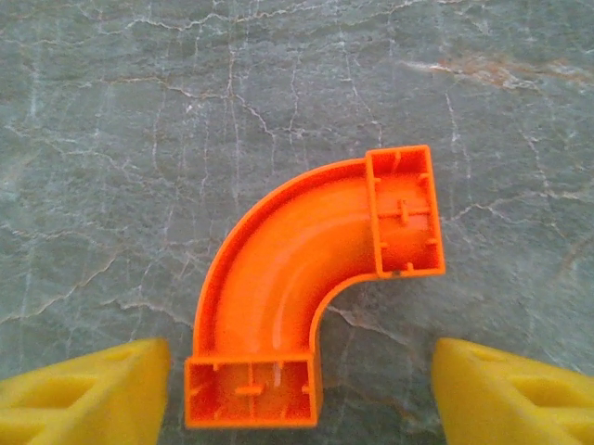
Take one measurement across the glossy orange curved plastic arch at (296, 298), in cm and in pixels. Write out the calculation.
Actual span ~ 8.8 cm
Edge pixels: (190, 426), (425, 145)
Span in pixels = sqrt((425 - 190)**2 + (426 - 145)**2) = 366 px
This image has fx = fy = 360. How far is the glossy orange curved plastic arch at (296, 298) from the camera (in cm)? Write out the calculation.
Depth = focal length * actual span / span in pixels = 360 * 8.8 / 366 = 8.7 cm
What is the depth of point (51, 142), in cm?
12.6
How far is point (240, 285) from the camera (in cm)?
9.7
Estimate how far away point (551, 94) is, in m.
0.105
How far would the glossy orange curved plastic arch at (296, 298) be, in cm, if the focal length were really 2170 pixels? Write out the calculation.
Depth = focal length * actual span / span in pixels = 2170 * 8.8 / 366 = 52.2 cm
